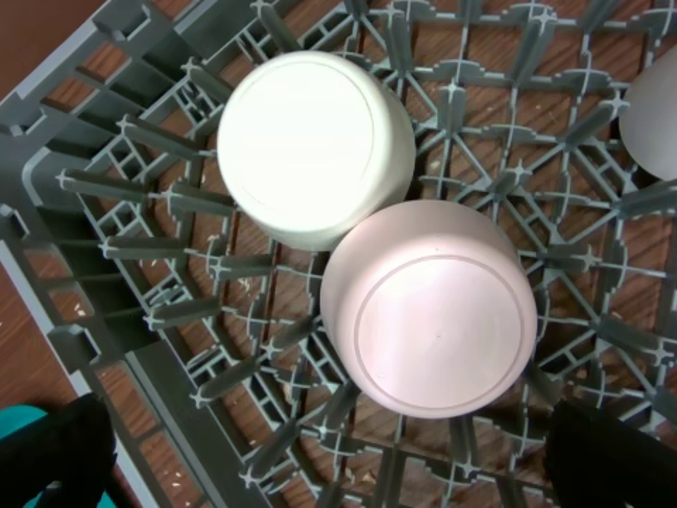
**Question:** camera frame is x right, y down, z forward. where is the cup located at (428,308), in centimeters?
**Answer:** (4.7, 2.7, 21.7)

